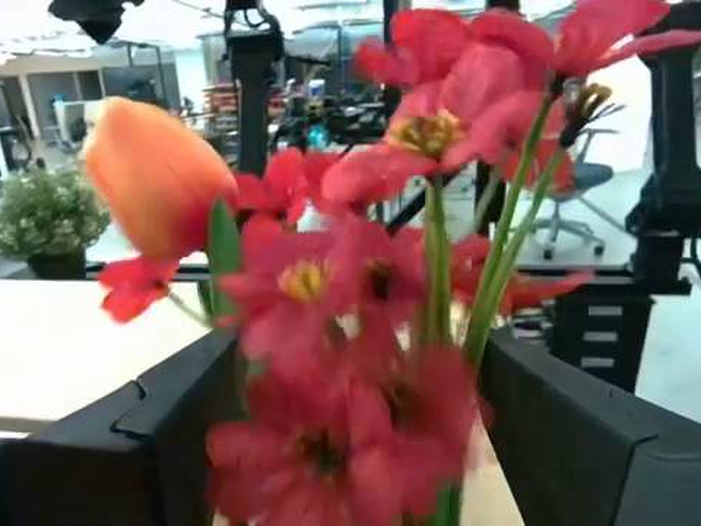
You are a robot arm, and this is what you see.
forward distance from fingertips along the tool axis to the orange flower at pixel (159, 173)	1.9cm
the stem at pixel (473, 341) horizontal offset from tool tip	2.3cm to the right
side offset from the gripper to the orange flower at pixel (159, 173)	5.0cm to the left
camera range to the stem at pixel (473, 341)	10.4cm
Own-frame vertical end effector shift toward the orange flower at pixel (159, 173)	Up
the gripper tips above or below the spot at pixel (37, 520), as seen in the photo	Above
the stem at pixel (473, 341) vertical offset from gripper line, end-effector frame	0.4cm up
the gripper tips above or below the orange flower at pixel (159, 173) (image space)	Below
